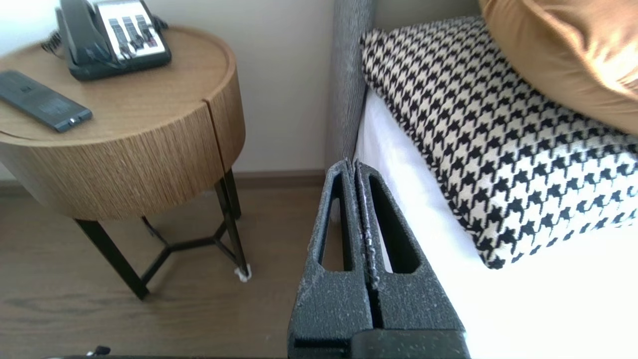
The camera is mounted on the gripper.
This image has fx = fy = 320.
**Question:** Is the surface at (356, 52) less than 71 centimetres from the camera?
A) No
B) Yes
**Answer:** B)

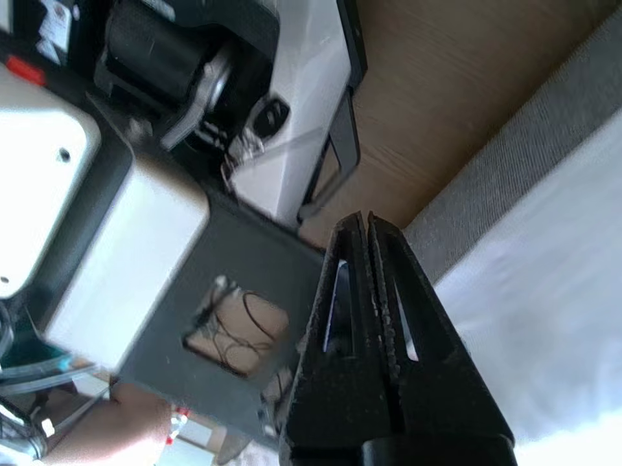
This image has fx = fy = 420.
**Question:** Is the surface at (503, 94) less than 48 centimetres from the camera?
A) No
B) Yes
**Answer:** A)

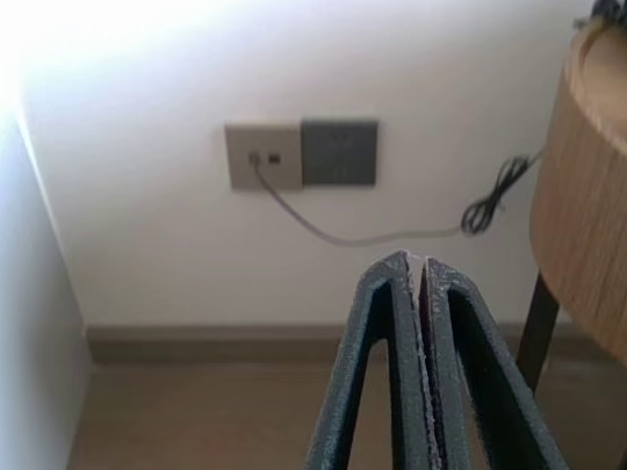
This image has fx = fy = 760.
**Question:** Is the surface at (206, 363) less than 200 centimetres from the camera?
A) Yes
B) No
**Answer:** A)

